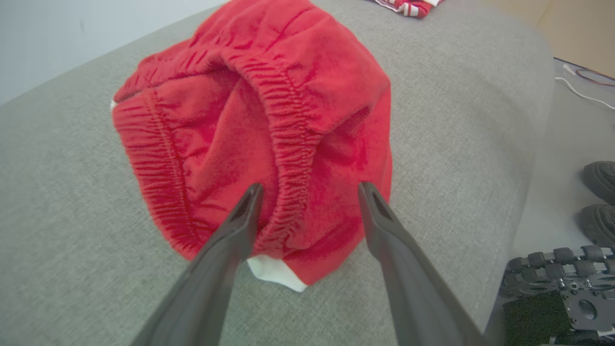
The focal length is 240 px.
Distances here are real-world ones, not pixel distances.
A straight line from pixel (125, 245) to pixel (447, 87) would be 12.3 inches long.
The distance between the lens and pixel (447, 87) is 9.6 inches.
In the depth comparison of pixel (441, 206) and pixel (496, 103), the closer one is pixel (441, 206).
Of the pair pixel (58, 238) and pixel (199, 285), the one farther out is pixel (58, 238).
